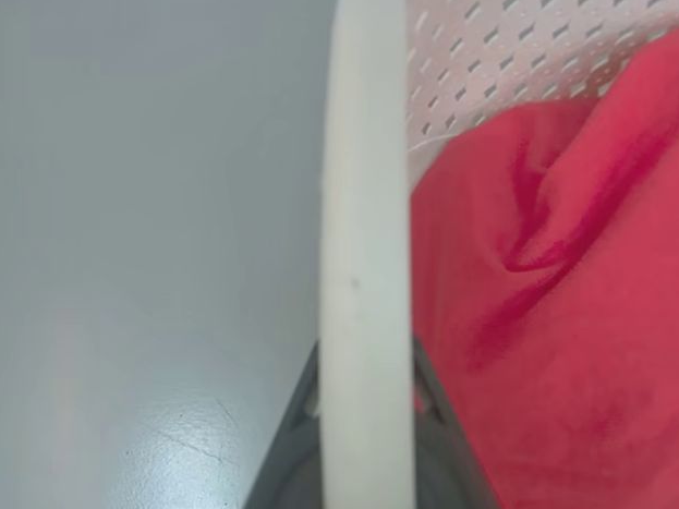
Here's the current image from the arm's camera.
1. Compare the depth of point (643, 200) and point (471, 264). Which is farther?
point (471, 264)
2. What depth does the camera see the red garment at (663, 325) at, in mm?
129
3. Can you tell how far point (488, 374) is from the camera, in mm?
149
